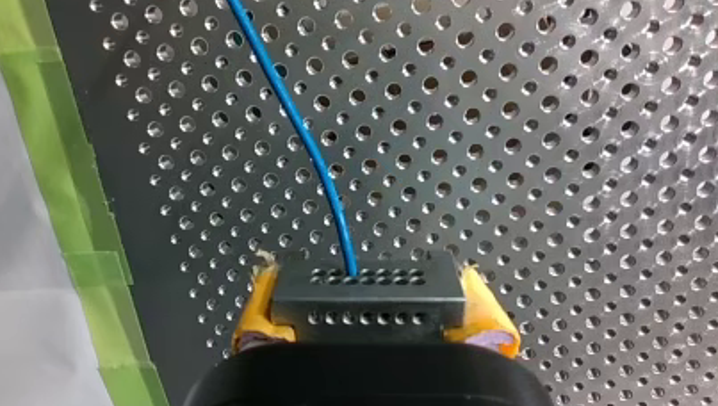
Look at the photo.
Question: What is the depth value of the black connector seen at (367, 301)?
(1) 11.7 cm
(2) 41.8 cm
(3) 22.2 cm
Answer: (1)

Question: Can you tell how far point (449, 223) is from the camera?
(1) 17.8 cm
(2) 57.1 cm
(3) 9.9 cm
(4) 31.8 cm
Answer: (4)

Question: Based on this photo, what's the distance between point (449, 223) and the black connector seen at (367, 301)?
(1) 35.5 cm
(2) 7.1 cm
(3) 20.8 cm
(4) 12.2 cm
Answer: (3)

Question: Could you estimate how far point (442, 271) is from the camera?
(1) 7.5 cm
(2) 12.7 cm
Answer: (2)

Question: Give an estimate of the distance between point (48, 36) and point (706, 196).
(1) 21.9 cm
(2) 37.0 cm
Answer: (2)

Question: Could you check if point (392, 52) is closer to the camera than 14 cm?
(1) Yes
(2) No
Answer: (2)

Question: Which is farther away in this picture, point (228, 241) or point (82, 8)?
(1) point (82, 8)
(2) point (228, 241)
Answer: (2)

